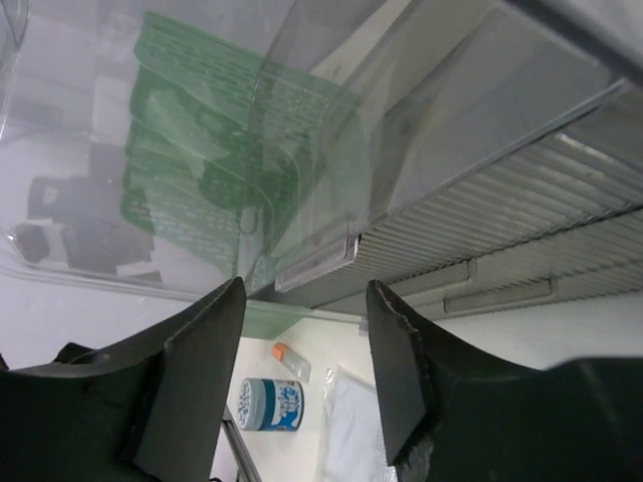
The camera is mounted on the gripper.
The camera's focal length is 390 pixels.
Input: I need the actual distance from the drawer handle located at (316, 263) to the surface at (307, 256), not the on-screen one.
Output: My estimate is 1.2 cm.
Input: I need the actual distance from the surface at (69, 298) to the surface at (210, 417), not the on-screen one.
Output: My estimate is 78.8 cm.
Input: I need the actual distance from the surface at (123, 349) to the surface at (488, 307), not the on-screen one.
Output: My estimate is 19.2 cm.
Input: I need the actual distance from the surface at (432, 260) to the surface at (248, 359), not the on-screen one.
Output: My estimate is 68.0 cm.
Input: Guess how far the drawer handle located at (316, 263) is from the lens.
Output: 16.1 cm, roughly.
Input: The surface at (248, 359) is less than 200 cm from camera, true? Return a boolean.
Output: True
